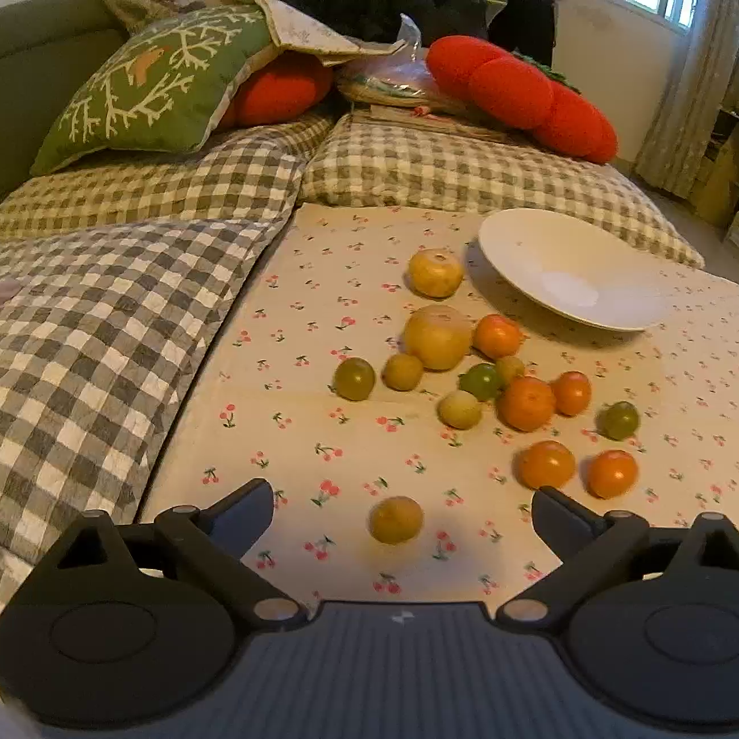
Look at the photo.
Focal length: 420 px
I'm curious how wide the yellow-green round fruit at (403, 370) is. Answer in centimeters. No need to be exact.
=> 3 centimeters
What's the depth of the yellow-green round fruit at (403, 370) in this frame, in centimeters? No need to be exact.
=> 30 centimeters
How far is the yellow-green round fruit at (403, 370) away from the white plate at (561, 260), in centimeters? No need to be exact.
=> 26 centimeters
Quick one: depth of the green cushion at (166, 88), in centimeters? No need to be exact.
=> 36 centimeters
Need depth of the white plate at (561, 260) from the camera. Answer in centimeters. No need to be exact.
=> 44 centimeters
